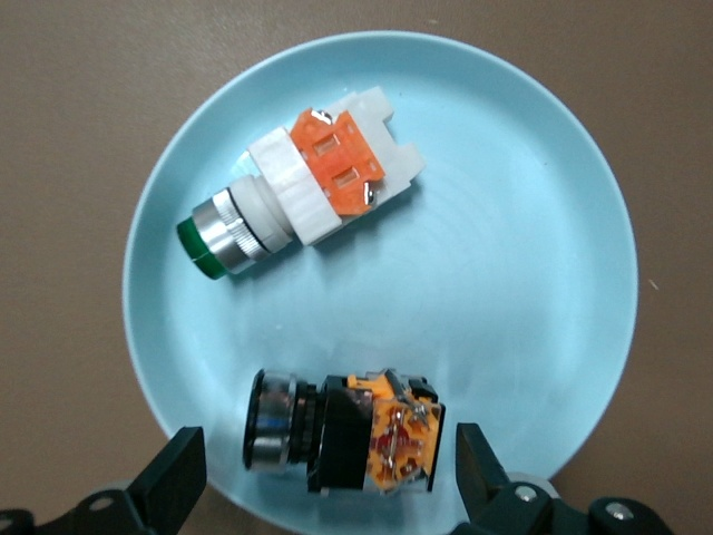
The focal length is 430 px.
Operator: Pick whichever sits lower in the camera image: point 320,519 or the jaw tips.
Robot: point 320,519
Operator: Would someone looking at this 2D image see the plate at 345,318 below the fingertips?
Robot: no
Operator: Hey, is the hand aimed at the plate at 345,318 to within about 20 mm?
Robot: no
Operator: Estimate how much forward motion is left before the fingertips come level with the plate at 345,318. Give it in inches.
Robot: 0.3 in
